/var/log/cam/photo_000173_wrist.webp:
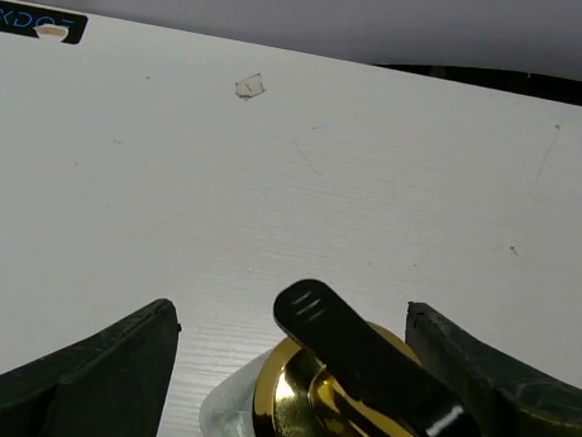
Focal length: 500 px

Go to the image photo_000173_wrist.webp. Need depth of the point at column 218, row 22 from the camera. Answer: 18.7 inches
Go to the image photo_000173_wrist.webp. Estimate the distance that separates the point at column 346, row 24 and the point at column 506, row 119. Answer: 6.9 inches
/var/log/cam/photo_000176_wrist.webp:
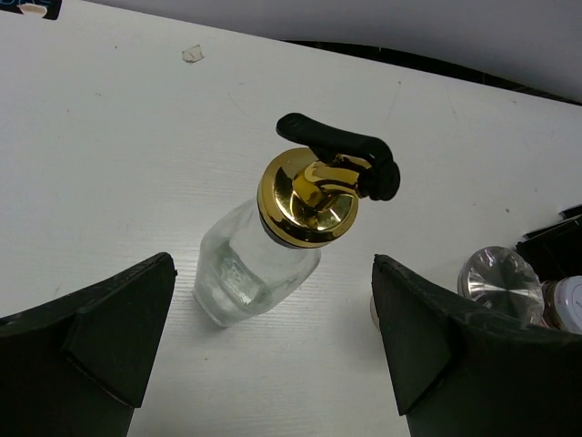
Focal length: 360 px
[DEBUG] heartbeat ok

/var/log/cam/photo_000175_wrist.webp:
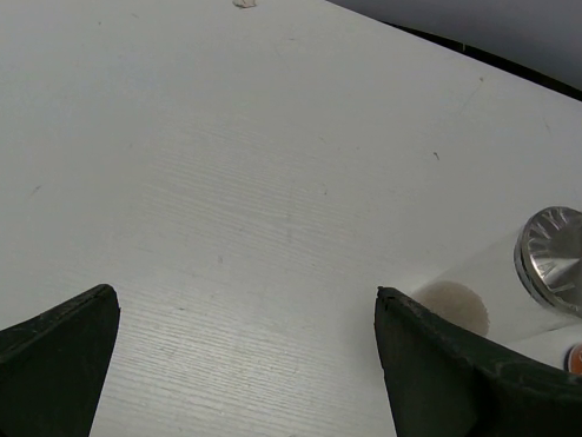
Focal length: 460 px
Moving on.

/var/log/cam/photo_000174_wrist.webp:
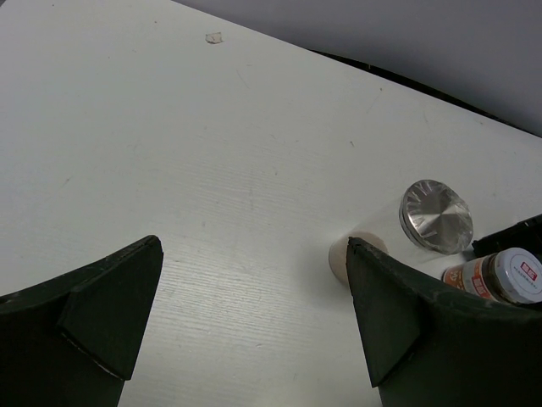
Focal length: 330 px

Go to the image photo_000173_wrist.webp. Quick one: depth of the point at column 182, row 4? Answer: 18.2 inches
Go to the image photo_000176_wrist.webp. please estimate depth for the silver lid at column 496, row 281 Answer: 10.3 inches
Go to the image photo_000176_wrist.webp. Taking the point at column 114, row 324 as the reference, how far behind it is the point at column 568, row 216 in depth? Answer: 16.3 inches
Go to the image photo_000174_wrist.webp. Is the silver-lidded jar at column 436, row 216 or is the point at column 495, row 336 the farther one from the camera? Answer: the silver-lidded jar at column 436, row 216
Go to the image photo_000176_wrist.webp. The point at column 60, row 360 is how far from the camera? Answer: 2.9 inches
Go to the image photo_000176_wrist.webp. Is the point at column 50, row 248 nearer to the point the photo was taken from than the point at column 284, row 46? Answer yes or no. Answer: yes
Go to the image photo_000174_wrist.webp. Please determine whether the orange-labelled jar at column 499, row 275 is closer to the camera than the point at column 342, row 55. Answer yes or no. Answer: yes
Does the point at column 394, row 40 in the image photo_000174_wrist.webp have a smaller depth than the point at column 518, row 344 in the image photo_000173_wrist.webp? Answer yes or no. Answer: no
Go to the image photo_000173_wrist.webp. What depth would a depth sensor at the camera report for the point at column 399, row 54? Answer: 19.7 inches
